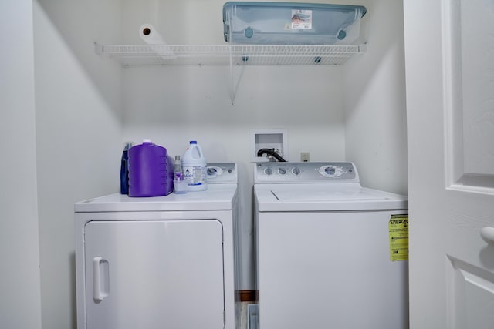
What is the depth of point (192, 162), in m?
1.313
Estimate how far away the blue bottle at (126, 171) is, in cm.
120.9
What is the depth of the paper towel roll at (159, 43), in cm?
141.0
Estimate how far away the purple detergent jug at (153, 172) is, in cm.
109.2
